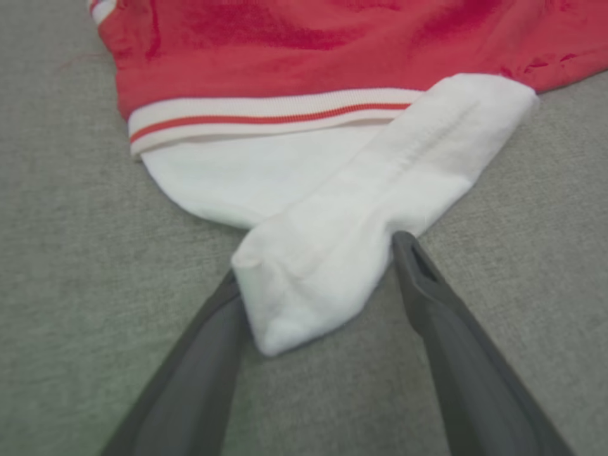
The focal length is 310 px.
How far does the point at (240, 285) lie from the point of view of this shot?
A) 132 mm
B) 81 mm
B
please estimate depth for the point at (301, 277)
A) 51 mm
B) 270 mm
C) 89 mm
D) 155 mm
C
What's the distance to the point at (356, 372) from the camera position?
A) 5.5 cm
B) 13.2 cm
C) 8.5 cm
C
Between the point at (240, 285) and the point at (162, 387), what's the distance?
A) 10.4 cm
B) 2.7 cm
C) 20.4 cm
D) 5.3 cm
B
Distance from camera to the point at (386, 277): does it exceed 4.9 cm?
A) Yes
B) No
A
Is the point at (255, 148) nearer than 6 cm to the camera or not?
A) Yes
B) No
B
